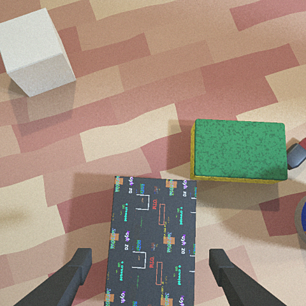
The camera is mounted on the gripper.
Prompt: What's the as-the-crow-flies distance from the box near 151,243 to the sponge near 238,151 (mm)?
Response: Approx. 133 mm.

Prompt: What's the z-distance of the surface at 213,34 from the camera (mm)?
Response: Approx. 382 mm.

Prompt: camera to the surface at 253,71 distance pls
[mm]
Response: Approx. 371 mm.

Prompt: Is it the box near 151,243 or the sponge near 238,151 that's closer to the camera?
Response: The box.

